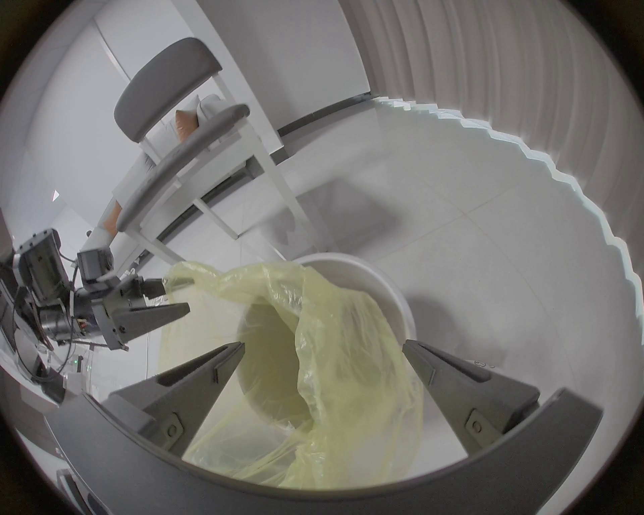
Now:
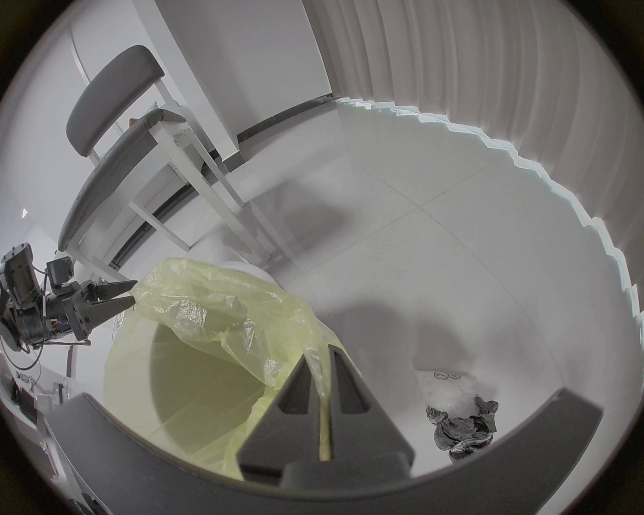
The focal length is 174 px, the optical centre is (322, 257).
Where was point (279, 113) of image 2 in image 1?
[318, 110]
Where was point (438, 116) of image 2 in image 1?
[480, 123]
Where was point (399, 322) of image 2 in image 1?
[445, 318]
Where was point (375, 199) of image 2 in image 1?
[424, 204]
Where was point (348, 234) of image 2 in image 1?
[400, 235]
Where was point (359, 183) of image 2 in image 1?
[408, 186]
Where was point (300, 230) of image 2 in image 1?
[353, 228]
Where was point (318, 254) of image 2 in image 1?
[372, 252]
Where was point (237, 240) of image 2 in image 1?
[289, 233]
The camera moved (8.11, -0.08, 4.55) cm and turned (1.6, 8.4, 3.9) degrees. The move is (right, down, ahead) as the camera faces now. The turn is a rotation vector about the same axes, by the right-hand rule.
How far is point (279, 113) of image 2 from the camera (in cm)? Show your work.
Match in image 1: (318, 110)
Lens distortion: too large to triangulate
Depth: about 142.0 cm
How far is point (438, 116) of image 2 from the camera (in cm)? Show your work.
Match in image 1: (480, 123)
Lens distortion: too large to triangulate
Depth: about 74.2 cm
